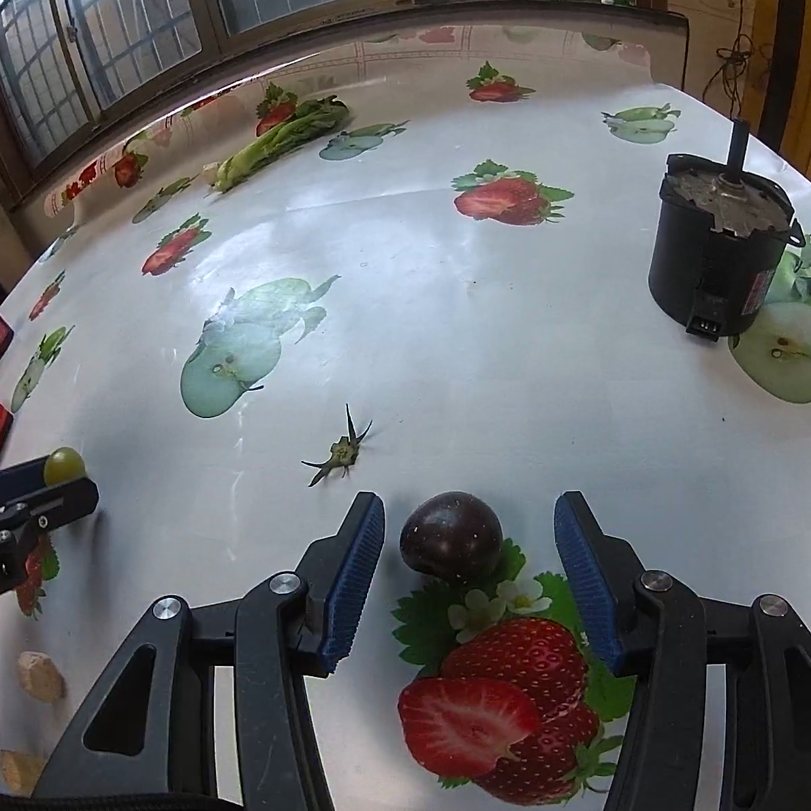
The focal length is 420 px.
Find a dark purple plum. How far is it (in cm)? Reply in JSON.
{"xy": [451, 536], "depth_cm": 10.4}
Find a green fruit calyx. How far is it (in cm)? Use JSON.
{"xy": [341, 451], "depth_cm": 14.7}
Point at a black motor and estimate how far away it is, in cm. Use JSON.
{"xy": [718, 250], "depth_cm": 12.8}
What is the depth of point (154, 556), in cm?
12.6
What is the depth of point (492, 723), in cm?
9.1
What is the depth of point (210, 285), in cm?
22.2
